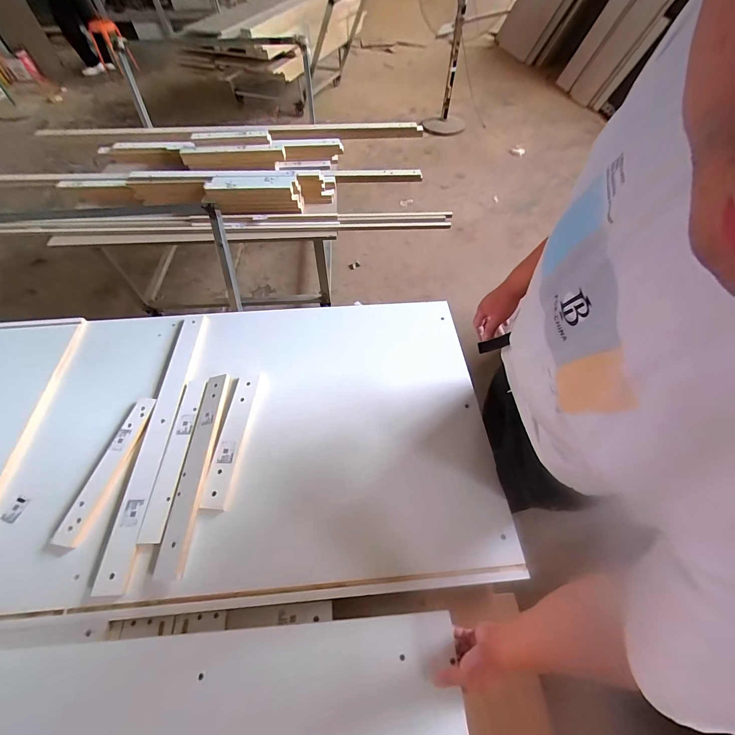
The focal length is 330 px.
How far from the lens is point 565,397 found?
33.0 cm

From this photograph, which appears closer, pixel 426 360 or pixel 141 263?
pixel 426 360

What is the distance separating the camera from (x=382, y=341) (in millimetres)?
1070

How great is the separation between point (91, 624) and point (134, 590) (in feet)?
0.267

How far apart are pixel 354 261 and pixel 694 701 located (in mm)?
2144

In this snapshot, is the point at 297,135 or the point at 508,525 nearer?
the point at 508,525

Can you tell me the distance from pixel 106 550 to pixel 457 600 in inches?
29.08

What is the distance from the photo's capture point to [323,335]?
105.8cm

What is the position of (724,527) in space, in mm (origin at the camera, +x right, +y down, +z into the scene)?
(210, 94, 192)

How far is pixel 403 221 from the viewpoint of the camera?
1.347 meters

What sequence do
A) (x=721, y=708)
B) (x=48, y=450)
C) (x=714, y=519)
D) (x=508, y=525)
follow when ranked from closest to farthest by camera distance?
(x=714, y=519) → (x=721, y=708) → (x=508, y=525) → (x=48, y=450)

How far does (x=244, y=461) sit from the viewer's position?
798mm

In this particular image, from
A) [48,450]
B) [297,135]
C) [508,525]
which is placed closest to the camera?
[508,525]

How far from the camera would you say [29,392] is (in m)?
1.064

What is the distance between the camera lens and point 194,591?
64.1 centimetres

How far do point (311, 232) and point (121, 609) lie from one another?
4.265 ft

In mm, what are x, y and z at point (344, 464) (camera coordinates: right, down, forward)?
(-60, 255, 855)

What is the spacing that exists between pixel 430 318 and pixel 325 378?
0.391m

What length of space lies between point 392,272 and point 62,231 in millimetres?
1665

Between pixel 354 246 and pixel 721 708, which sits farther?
pixel 354 246

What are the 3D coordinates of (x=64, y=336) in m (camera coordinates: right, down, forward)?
(-0.961, -0.098, 1.035)

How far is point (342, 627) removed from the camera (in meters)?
0.599

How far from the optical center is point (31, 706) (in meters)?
0.529
